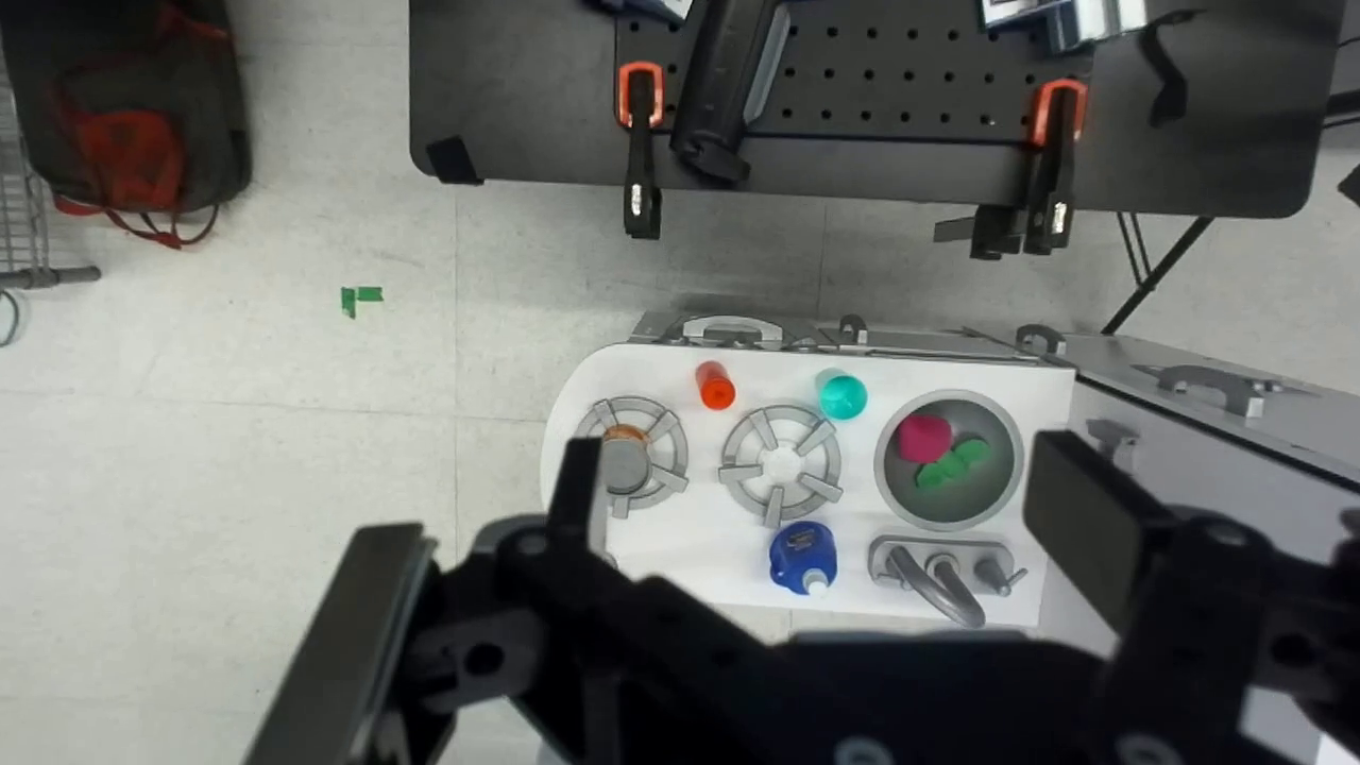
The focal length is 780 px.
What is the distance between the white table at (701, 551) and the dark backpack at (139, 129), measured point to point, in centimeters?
approx 106.0 cm

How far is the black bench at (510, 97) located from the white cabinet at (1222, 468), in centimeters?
~59.3 cm

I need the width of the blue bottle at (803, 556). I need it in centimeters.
7.2 cm wide.

